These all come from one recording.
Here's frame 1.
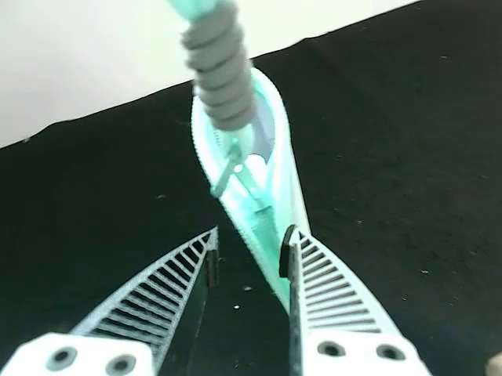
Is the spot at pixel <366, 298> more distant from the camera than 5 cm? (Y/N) Y
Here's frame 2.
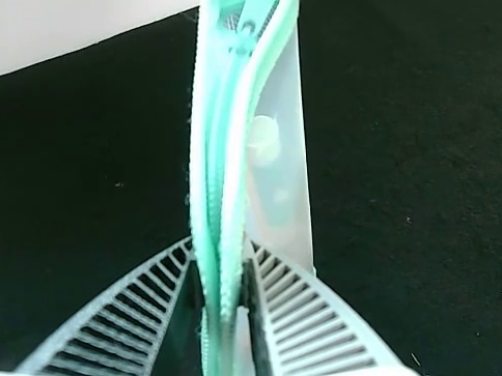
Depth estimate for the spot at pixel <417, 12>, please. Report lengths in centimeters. 45 cm
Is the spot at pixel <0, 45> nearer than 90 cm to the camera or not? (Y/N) Y
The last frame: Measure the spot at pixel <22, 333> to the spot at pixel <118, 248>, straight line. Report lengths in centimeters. 8 cm
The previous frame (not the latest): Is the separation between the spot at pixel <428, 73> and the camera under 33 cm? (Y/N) N
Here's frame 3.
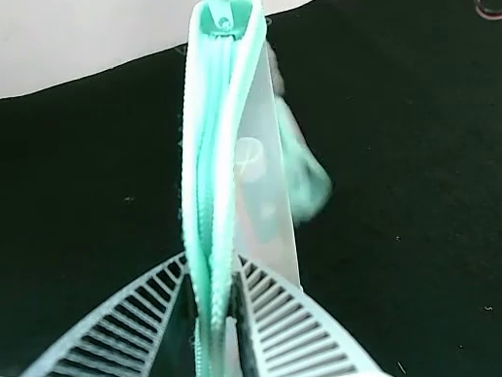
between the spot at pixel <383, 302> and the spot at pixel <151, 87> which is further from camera the spot at pixel <151, 87>
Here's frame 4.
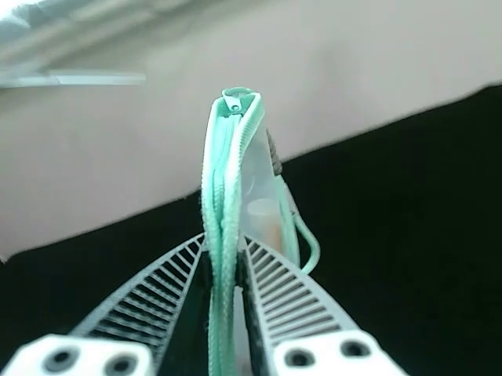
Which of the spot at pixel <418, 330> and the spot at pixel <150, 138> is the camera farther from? the spot at pixel <150, 138>
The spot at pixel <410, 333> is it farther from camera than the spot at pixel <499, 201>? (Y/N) N
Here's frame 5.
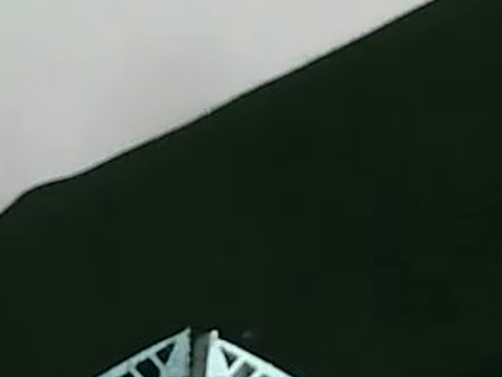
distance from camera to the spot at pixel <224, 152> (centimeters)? 44 cm
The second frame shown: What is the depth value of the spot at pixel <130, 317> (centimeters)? 10 cm
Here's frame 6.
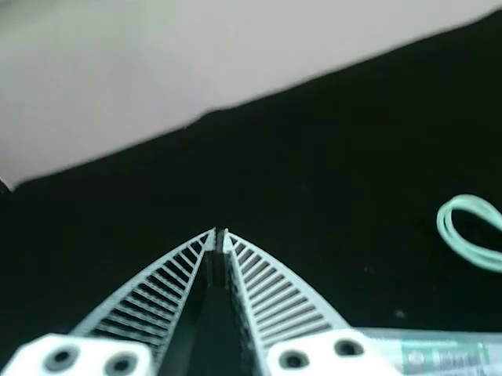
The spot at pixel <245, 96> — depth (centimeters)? 52 cm
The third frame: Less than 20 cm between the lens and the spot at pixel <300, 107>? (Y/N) N
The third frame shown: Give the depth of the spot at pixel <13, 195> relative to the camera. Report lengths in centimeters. 37 cm
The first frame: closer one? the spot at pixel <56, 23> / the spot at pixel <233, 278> the spot at pixel <233, 278>
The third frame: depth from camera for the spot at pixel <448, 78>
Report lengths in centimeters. 44 cm
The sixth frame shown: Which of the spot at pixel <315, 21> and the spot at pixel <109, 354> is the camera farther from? the spot at pixel <315, 21>
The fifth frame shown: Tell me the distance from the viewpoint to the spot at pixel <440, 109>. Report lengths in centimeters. 42 cm
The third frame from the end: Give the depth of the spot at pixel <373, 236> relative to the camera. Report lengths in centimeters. 37 cm
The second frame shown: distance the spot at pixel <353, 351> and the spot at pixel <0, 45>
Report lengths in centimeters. 50 cm
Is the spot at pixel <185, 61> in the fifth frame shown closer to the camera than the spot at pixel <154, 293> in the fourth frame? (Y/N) N
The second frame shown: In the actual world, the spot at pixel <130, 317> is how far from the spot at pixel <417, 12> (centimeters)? 44 cm
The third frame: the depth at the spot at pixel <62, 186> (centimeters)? 37 cm
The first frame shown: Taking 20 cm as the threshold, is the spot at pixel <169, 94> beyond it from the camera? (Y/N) Y
